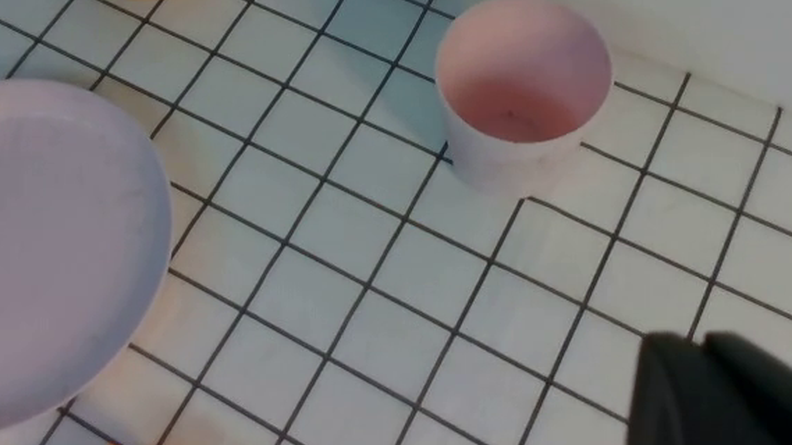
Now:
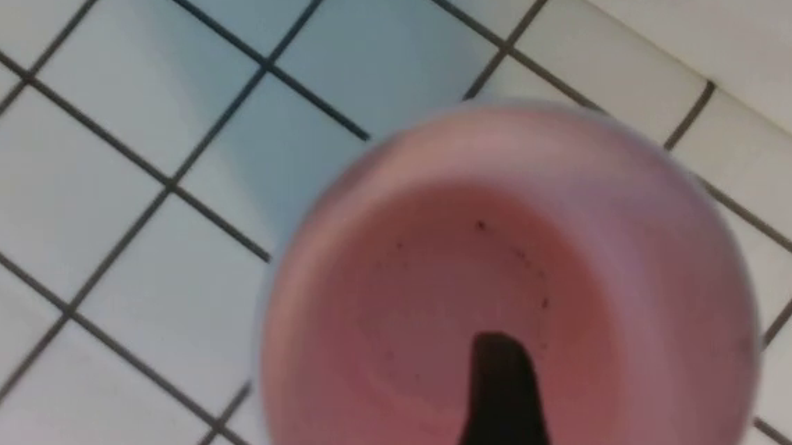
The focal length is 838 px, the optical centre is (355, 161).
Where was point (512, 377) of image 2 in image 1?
on the gripper
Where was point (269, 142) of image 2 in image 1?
[405, 94]
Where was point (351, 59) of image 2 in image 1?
[437, 53]
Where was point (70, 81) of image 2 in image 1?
[303, 85]
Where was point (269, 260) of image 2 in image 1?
[415, 145]
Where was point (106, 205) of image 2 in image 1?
[330, 135]
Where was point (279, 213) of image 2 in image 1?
[416, 123]
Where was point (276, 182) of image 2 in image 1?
[412, 110]
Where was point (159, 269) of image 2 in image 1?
[362, 157]
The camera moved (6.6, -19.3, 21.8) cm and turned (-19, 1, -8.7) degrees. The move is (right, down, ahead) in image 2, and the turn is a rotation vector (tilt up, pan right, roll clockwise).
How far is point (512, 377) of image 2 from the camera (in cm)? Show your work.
Same point in image 1: it moves with the camera, so can't triangulate
Estimated depth ≈ 9.8 cm
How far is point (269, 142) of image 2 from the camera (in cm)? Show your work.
Same point in image 1: (405, 94)
Lens distortion: small
Corrected for the turn = (405, 94) rotated by (19, -1, 8.7) degrees = (427, -195)
Parallax in y = -195 − 142 = -337 px
Pixels from centre = -195 − 161 = -356 px
Depth = (focal length × move down − pixels from centre × move ahead) / parallax = (838 × (-19.3) − (-356) × 21.8) / (-337) = (-16173.4 − (-7760.8)) / (-337) = -8412.6 / (-337) = 25.0 cm
